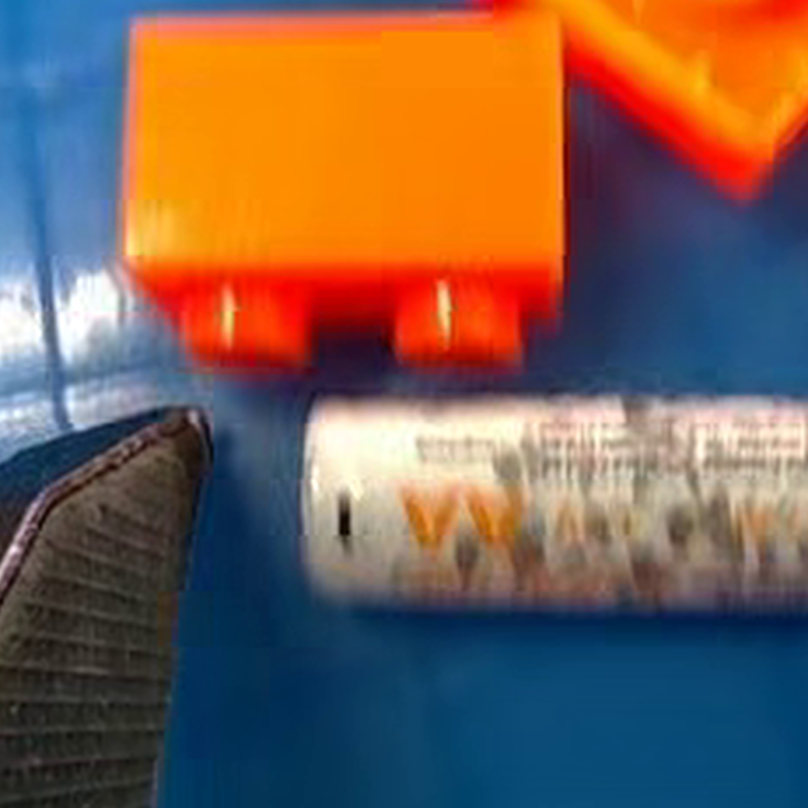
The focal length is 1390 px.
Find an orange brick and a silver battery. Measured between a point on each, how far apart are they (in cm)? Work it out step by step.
Orange brick: pixel (344, 176), depth ≈ 9.4 cm
Silver battery: pixel (655, 508), depth ≈ 9.5 cm
Offset in the image plane ≈ 3.1 cm
Depth offset = 9.5 - 9.4 = 0.1 cm
Distance = √(offset in the image plane² + depth offset²) = √(3.1² + 0.1²) = 3.1 cm
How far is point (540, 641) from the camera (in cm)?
10.3
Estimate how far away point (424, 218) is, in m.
0.093
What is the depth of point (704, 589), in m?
0.097
